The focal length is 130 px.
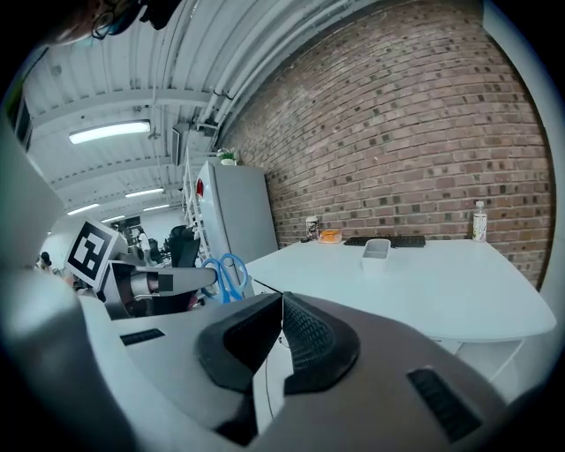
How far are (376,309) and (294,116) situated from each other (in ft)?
4.279

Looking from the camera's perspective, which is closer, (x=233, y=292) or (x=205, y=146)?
(x=233, y=292)

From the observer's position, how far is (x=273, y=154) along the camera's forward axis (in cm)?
118.9

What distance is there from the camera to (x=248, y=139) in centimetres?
141.9

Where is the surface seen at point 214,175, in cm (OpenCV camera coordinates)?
(-52.6, -39.6, 92.3)

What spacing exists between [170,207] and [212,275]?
212.08 inches

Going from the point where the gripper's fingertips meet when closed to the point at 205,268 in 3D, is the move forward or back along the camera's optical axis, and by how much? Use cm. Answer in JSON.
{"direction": "forward", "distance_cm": 5.4}

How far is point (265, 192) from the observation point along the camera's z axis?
125.9 centimetres

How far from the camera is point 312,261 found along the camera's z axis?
26.08 inches

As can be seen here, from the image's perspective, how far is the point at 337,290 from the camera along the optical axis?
40.4 centimetres

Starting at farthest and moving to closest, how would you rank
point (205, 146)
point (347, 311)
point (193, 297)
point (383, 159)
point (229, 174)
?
point (205, 146) → point (229, 174) → point (383, 159) → point (193, 297) → point (347, 311)

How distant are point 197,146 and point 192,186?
4.474 feet

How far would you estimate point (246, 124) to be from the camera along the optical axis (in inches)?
54.80

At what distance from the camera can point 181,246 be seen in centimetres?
149.1

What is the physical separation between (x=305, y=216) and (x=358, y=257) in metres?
0.590

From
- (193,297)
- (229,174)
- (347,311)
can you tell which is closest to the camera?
(347,311)

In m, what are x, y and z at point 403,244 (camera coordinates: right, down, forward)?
(0.573, 0.083, 0.506)

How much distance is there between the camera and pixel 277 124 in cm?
105.8

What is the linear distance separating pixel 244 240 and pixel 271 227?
317mm

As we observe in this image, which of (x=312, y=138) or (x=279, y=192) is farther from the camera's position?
(x=279, y=192)

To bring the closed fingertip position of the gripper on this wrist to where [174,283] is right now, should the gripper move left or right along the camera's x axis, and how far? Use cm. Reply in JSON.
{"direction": "left", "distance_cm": 12.1}

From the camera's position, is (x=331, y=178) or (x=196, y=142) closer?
(x=331, y=178)

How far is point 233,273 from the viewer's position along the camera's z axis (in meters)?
1.021

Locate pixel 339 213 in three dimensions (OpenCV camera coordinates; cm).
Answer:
(38.1, -9.2, 86.6)

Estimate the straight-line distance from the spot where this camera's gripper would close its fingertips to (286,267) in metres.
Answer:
0.587

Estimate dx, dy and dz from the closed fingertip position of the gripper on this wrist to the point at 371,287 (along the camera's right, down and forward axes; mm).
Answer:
(286, 140, 252)

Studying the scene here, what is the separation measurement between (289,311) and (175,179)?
4918 millimetres
